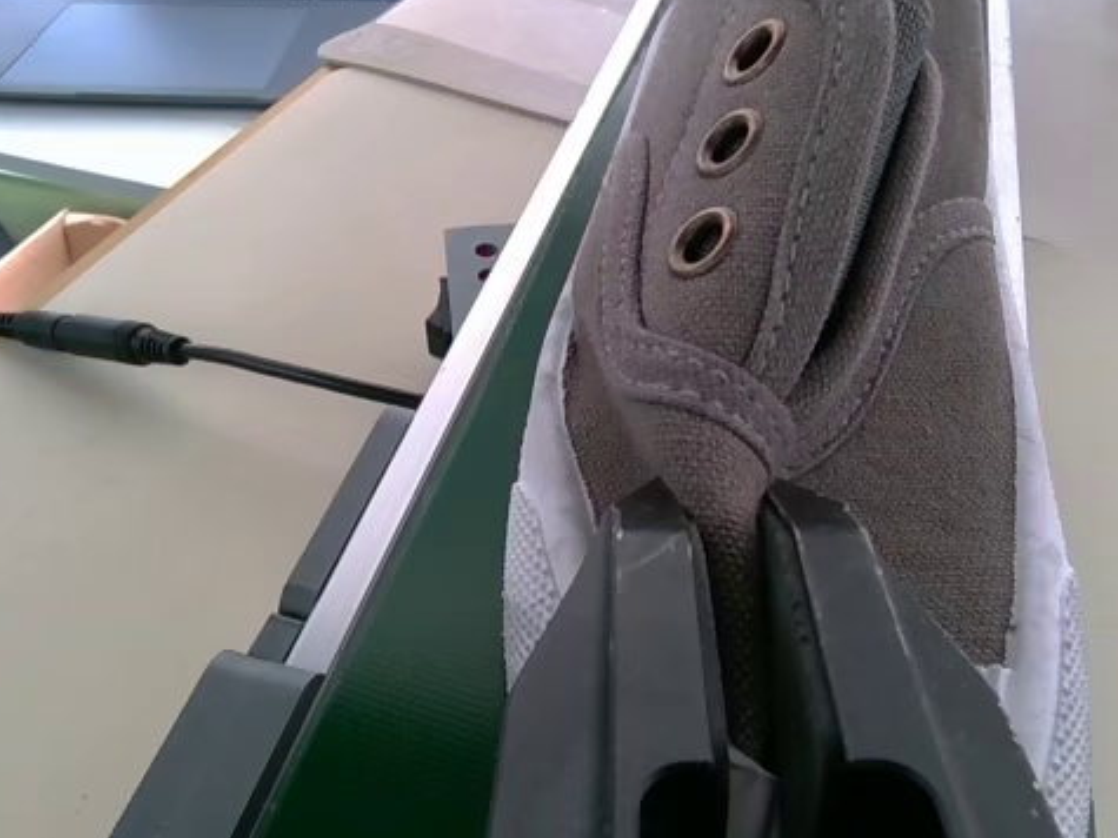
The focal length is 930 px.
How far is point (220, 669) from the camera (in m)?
0.116
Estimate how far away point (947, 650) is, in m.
0.070
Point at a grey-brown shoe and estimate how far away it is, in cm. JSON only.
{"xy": [789, 309], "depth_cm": 10.3}
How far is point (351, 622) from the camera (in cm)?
12.2
